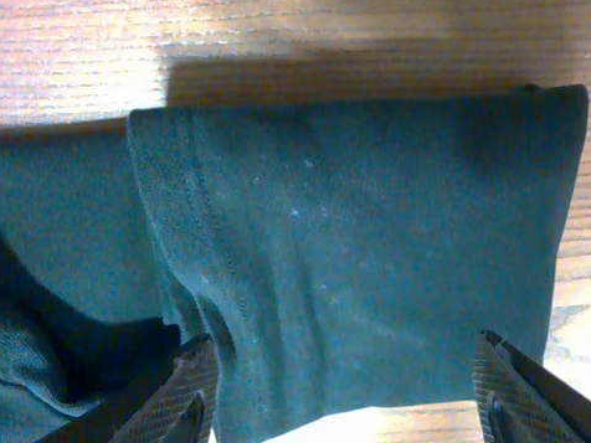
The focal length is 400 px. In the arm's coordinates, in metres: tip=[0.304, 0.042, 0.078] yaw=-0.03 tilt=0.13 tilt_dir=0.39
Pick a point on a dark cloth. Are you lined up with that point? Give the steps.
Dark cloth: at (350, 236)
Where the gripper would land: (325, 254)
Offset right in the image ≈ 0.009 m
Offset up in the image ≈ 0.007 m
Image right, in the arm's axes = (cos(yaw), sin(yaw)) = (cos(-0.03), sin(-0.03)) = (1.000, -0.030)
Image up, in the arm's axes = (-sin(yaw), cos(yaw)) = (0.030, 1.000)
Move = offset right × image right + offset up × image up = 0.009 × (1.000, -0.030) + 0.007 × (0.030, 1.000) = (0.009, 0.007) m
Goal = tip + move = (0.304, 0.042) + (0.009, 0.007) = (0.313, 0.049) m
Distance to move = √(0.009² + 0.007²) = 0.011 m
Lined up (within 0.02 m)? 0.011 < 0.02, so yes
